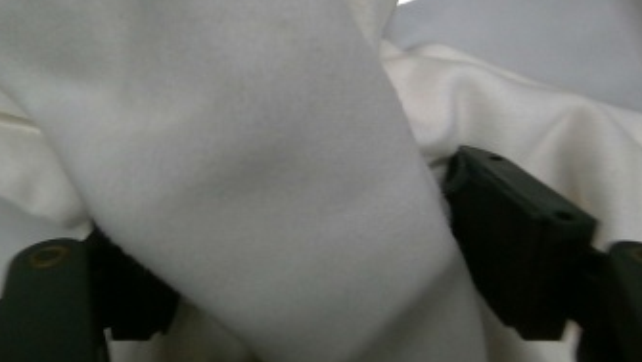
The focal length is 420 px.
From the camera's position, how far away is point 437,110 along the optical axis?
0.091 metres

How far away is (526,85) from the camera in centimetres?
9.5

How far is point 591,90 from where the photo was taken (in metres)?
0.115

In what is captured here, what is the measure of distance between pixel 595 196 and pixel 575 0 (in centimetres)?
5.8

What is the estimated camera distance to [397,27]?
0.108 m

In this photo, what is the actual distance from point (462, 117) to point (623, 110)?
53 millimetres

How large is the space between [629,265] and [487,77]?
0.147 feet

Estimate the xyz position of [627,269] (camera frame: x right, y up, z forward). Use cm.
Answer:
(4.6, -1.3, 6.5)

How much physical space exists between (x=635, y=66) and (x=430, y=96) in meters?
0.067

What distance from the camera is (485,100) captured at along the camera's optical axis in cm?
9.2

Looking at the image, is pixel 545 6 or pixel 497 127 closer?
pixel 497 127

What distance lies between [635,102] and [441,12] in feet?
0.189

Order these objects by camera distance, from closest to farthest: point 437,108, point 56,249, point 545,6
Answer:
point 56,249
point 437,108
point 545,6

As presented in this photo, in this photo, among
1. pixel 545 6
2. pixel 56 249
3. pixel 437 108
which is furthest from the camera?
pixel 545 6

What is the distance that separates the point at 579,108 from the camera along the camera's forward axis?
0.093 meters

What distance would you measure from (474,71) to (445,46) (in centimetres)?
2.2

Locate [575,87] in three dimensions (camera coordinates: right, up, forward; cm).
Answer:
(6.8, 2.5, 11.5)

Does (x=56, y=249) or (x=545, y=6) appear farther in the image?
(x=545, y=6)

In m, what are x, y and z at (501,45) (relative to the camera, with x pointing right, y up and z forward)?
(0.048, 0.037, 0.113)

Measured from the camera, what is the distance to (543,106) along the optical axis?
0.305ft

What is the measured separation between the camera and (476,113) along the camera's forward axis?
0.305ft

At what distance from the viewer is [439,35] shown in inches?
4.40

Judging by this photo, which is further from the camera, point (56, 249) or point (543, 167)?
point (543, 167)
